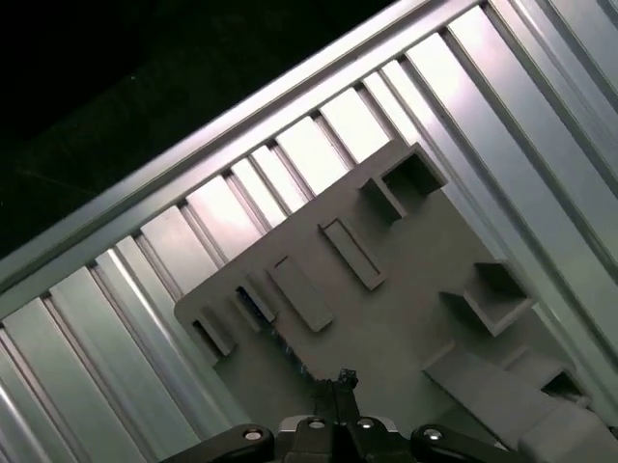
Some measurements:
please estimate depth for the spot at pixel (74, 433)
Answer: Roughly 26.8 centimetres.
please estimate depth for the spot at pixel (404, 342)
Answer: Roughly 27.2 centimetres.
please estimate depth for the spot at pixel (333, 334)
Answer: Roughly 27.1 centimetres.
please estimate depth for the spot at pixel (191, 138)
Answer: Roughly 27.9 centimetres.
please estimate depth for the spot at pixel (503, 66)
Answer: Roughly 29.1 centimetres.
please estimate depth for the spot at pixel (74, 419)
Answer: Roughly 26.8 centimetres.
